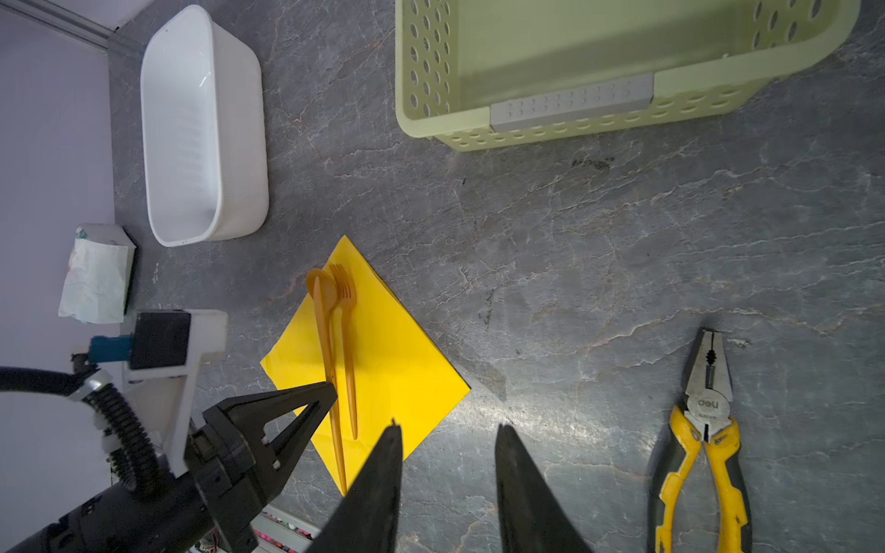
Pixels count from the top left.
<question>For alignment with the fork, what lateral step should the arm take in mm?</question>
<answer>Left: 110 mm</answer>
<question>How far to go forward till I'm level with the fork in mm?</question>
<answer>233 mm</answer>
